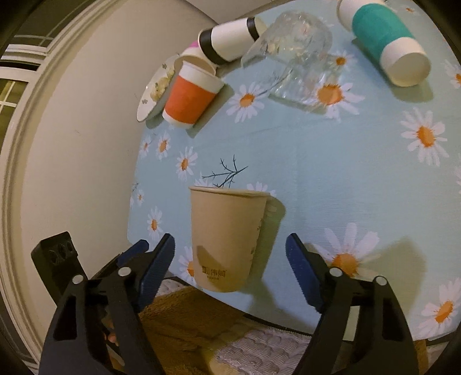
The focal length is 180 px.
estimated width of the brown paper cup seen at (x=226, y=216) (centimetres) = 5
camera depth of the orange cup seen at (x=196, y=87) (centimetres) = 20
distance the brown paper cup seen at (x=226, y=216) to the orange cup seen at (x=196, y=87) (centimetres) = 18
